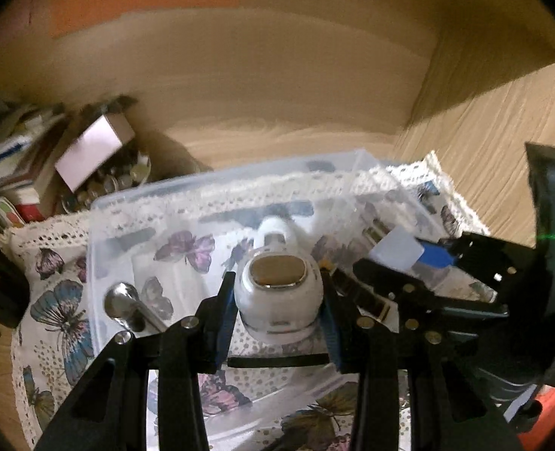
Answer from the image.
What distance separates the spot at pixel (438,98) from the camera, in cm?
I'd estimate 26.5 centimetres.
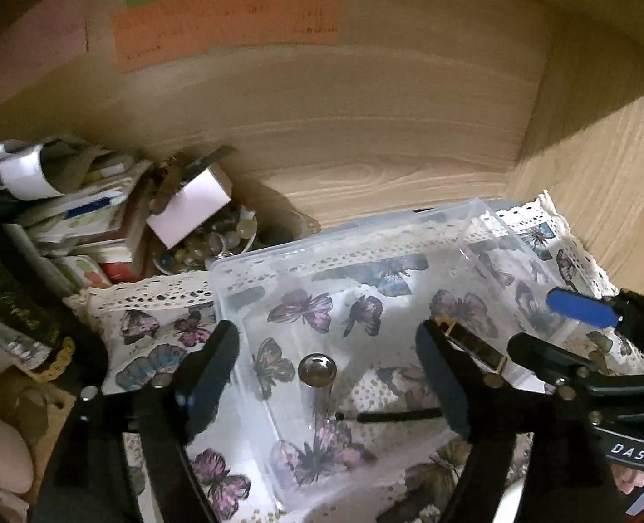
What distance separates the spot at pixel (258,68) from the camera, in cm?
I'd estimate 19.9 centimetres.
